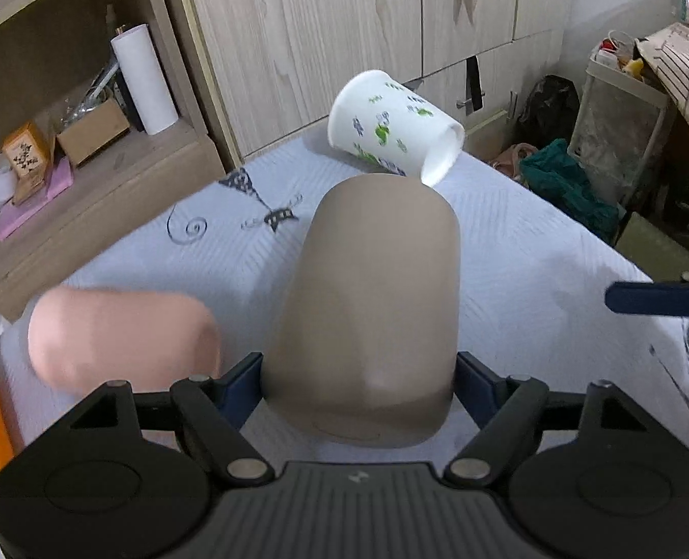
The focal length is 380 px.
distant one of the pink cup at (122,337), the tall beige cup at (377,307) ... the pink cup
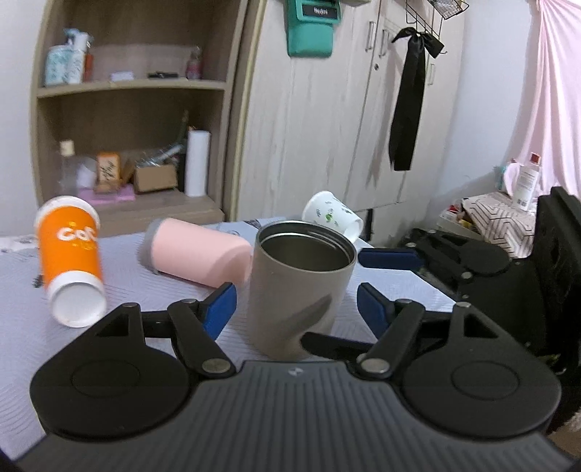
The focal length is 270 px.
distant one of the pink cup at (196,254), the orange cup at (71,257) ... the pink cup
